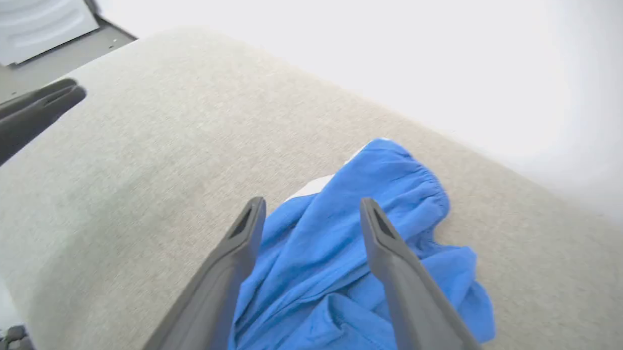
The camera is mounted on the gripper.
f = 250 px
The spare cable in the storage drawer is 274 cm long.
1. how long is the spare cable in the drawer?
The spare cable is 274 cm long.
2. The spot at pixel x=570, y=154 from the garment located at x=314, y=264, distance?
17.1 inches.
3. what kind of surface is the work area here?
It's a plain beige or light grey surface with a slightly speckled look.
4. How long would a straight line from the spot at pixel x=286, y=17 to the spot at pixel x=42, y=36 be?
60.2 inches.
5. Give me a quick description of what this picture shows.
A wrist-camera view of two dark gripper fingers over a crumpled piece of blue fabric on a beige surface, with a white area behind it and another dark finger-like part at the left edge.
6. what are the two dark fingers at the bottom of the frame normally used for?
Gripping and picking things up
